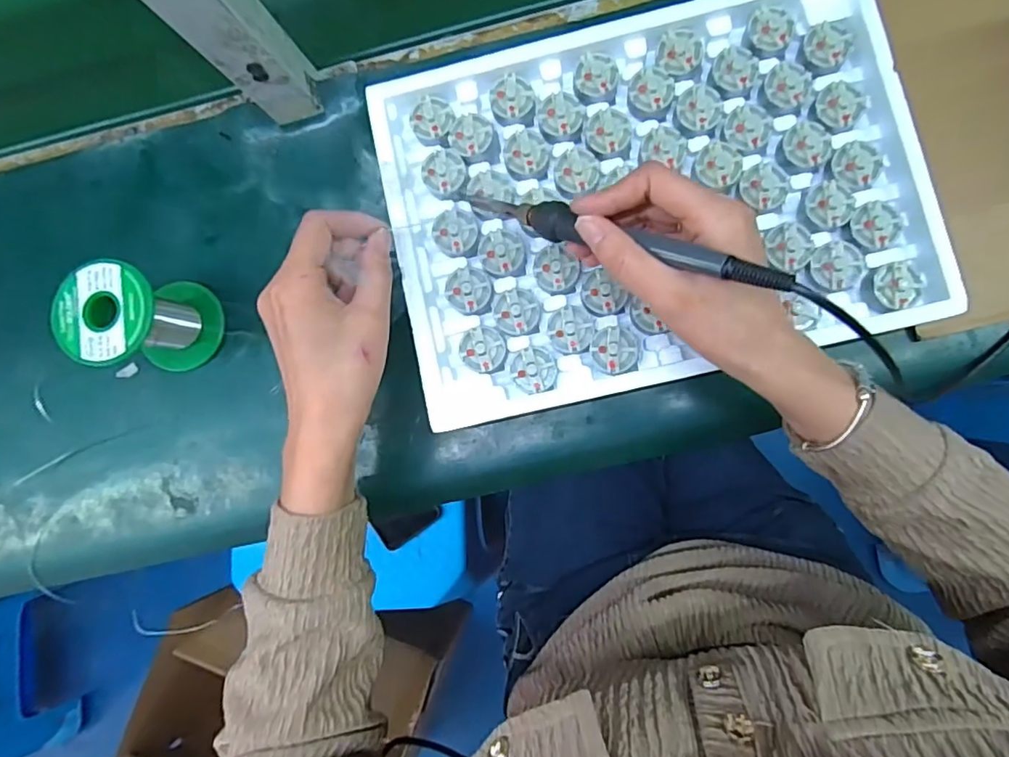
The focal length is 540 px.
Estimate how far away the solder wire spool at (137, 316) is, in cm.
39.0
